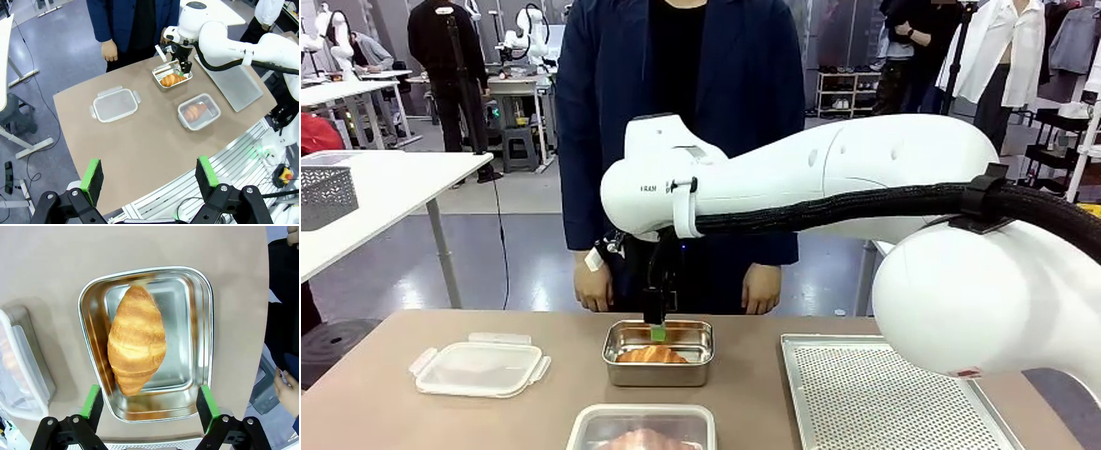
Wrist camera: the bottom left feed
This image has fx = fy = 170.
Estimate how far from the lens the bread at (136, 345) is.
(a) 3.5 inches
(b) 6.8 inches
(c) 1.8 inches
b
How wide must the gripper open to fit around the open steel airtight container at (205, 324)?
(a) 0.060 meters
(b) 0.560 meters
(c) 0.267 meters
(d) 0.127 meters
d
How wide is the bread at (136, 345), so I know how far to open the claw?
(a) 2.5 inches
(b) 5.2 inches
a
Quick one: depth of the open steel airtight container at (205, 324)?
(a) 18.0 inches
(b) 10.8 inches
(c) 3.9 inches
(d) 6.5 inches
d
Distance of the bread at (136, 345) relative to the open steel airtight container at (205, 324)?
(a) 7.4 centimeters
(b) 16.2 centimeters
a
